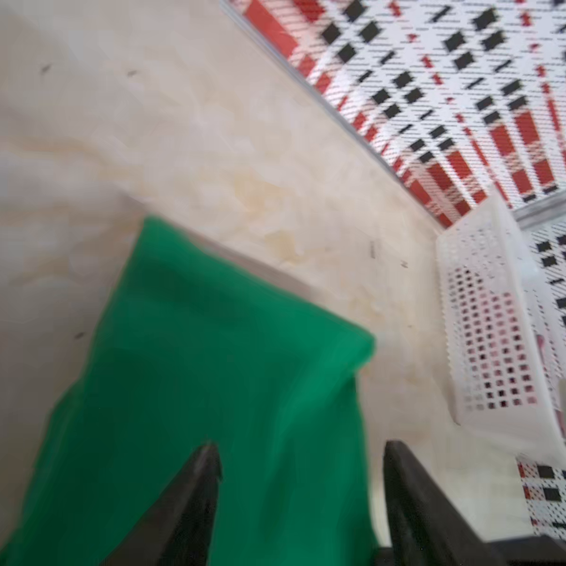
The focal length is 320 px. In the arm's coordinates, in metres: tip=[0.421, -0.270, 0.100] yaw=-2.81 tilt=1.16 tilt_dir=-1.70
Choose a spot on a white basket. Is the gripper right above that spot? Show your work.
White basket: at (497, 309)
Spot straight below the gripper: (163, 466)
Gap right in the picture ≈ 0.345 m
Gap up in the picture ≈ 0.154 m
Picture right, in the arm's axes = (cos(yaw), sin(yaw)) = (cos(-2.81), sin(-2.81)) = (-0.946, -0.326)
Picture up, in the arm's axes = (-sin(yaw), cos(yaw)) = (0.326, -0.946)
Move = gap right · picture right + gap up · picture up = 0.345 · (-0.946, -0.326) + 0.154 · (0.326, -0.946) = (-0.276, -0.258) m
New position = tip + move = (0.421, -0.270) + (-0.276, -0.258) = (0.145, -0.528) m
Length of the move = √((-0.276)² + (-0.258)²) = 0.378 m
Lined up (within 0.02 m)? 0.378 ≥ 0.02, so no
